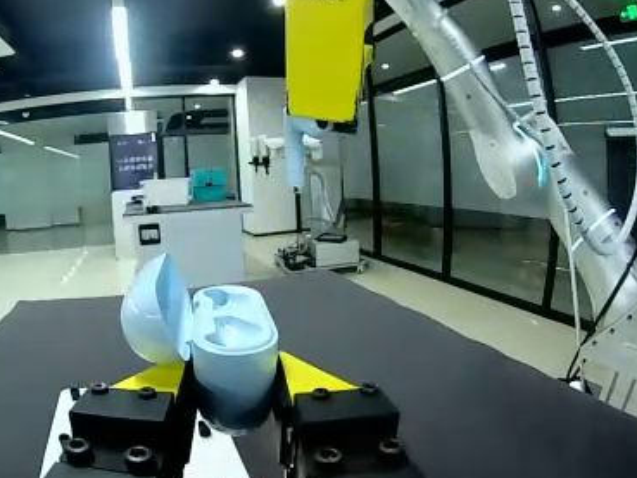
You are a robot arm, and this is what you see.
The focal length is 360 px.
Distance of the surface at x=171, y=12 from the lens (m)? 2.940
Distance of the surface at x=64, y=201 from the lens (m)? 4.190
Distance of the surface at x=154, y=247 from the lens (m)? 2.328
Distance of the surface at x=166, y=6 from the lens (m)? 2.790
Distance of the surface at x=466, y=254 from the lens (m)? 2.693
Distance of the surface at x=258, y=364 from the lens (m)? 0.095
